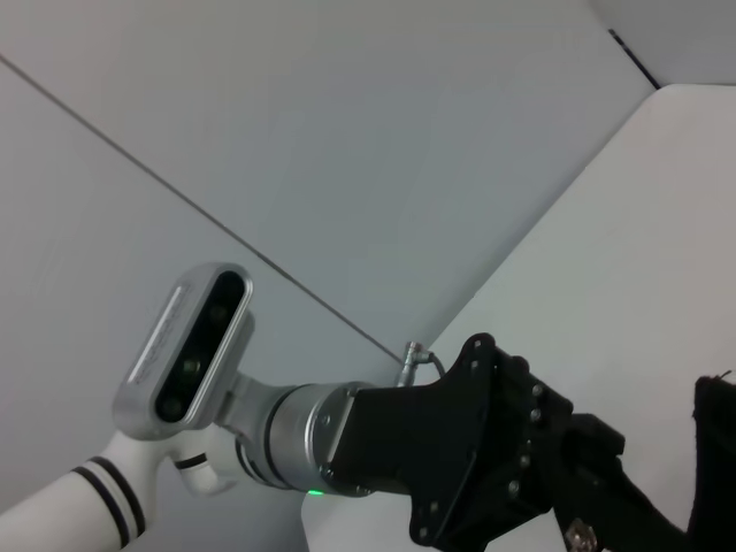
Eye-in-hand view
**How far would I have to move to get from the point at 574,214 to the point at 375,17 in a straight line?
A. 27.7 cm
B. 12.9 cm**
A.

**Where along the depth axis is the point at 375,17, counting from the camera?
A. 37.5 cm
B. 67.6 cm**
B.

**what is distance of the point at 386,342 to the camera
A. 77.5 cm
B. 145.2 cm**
A.

